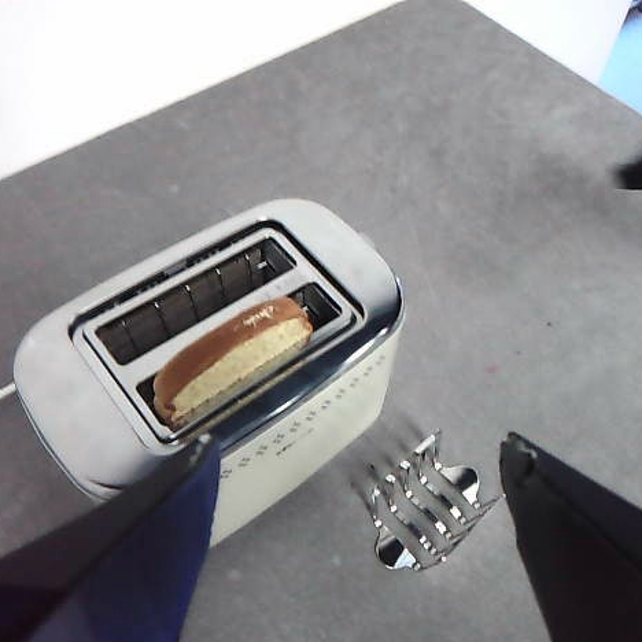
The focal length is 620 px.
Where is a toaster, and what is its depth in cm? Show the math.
Position in the image: (88, 360)
Edges: (66, 473), (384, 260)
Apparent size = √((384 − 66)² + (473 − 260)²) = 383 px
Actual size ≈ 25.1 cm
Depth = focal length × actual size ÷ apparent size = 620 × 25.1 ÷ 383 = 40.6 cm
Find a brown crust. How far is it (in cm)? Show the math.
Position in the image: (257, 318)
Edges: (155, 394), (299, 306)
Apparent size = √((299 − 155)² + (394 − 306)²) = 169 px
Actual size ≈ 9.8 cm
Depth = focal length × actual size ÷ apparent size = 620 × 9.8 ÷ 169 = 36.0 cm
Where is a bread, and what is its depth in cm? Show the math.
Position in the image: (202, 377)
Edges: (155, 408), (302, 308)
Apparent size = √((302 − 155)² + (408 − 308)²) = 178 px
Actual size ≈ 10.4 cm
Depth = focal length × actual size ÷ apparent size = 620 × 10.4 ÷ 178 = 36.2 cm
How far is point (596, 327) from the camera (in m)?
0.662
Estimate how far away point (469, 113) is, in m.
0.841
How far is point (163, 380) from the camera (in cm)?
34.5
